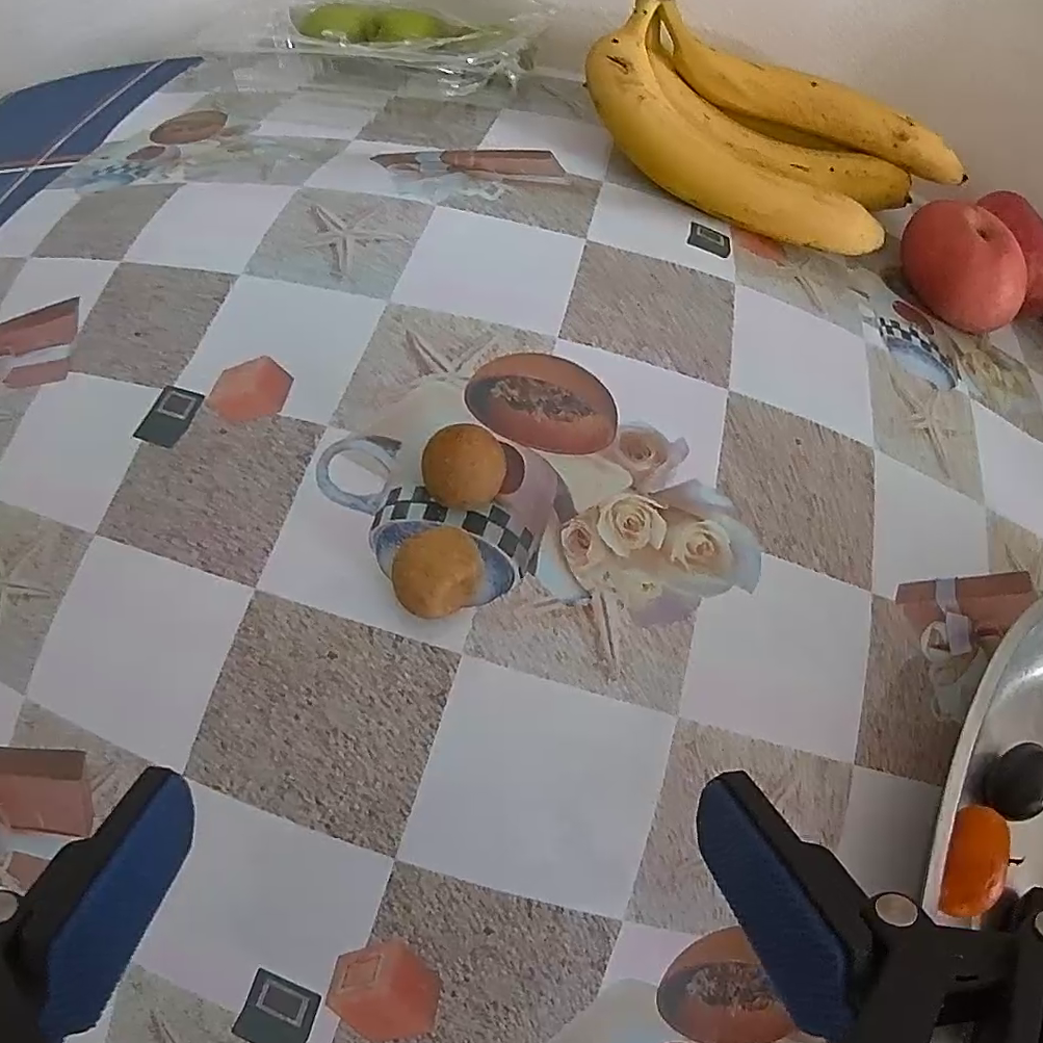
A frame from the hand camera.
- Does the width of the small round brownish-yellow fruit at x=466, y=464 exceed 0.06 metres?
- No.
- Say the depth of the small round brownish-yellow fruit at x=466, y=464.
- Roughly 0.181 metres from the viewpoint.
